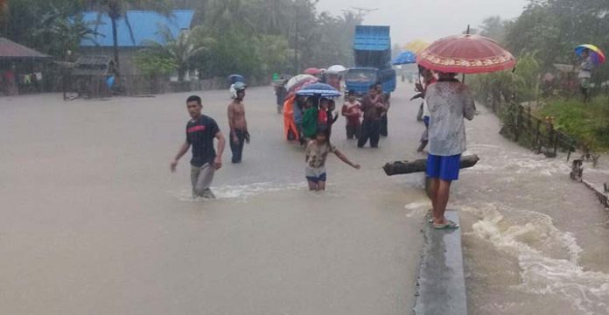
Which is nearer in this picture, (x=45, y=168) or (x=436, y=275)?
(x=436, y=275)

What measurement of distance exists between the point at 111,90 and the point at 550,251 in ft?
95.8

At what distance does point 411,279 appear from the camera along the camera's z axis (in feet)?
16.8

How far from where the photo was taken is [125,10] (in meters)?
36.9

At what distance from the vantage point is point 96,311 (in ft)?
14.6

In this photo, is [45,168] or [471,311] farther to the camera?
[45,168]

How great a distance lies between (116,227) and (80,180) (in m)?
3.04

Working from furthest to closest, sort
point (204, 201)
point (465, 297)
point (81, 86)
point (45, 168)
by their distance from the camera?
1. point (81, 86)
2. point (45, 168)
3. point (204, 201)
4. point (465, 297)

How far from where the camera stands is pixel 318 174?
8.58 m

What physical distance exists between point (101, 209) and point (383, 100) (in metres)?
7.70

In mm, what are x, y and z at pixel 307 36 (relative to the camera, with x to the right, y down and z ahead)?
(324, -12804, 65375)

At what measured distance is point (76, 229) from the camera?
6.69m

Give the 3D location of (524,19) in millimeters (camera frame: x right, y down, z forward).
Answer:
(10164, -6365, 28578)

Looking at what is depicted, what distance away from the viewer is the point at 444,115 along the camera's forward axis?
19.1ft

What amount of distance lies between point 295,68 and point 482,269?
180 feet

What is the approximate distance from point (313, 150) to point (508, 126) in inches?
308

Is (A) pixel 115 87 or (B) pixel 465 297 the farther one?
(A) pixel 115 87

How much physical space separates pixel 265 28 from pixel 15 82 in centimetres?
3029

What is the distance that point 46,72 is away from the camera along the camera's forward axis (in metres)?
35.9

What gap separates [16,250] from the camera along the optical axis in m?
5.89

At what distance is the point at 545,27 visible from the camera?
23.5m

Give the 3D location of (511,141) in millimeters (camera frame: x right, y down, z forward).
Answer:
(4729, -370, 14141)

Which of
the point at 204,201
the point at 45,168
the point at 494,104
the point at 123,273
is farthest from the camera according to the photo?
the point at 494,104
